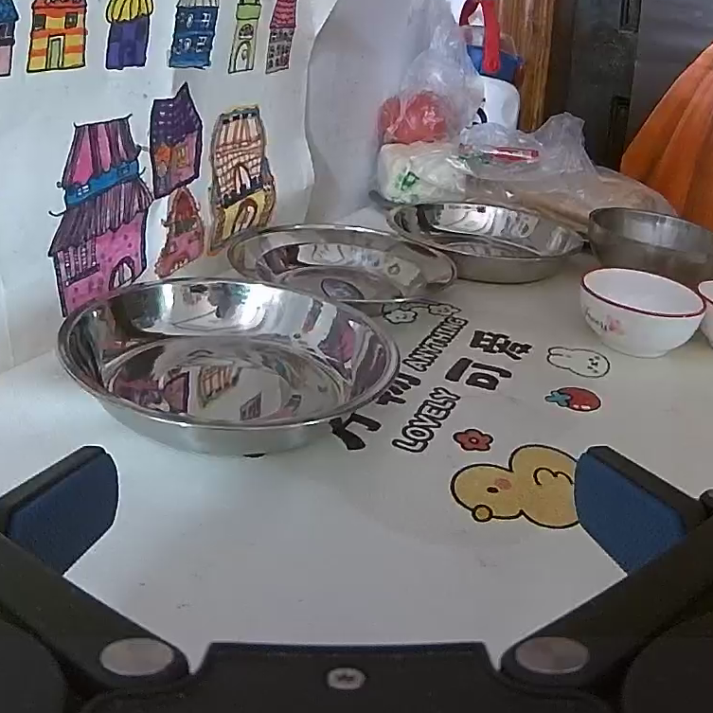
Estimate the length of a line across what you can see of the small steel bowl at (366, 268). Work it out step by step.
Physical size ~ 15.8 cm
Opposite edges: (235, 239), (446, 286)
Apparent size = sqrt((446 - 235)**2 + (286 - 239)**2) = 216 px
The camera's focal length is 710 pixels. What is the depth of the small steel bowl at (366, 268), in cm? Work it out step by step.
Distance from the camera = focal length * physical size / apparent size = 710 * 15.8 / 216 = 51.9 cm
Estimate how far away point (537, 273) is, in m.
0.551
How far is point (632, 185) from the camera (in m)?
0.679
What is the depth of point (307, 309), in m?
0.385
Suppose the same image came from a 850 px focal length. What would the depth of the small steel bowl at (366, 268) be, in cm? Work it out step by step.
Distance from the camera = focal length * physical size / apparent size = 850 * 15.8 / 216 = 62.2 cm
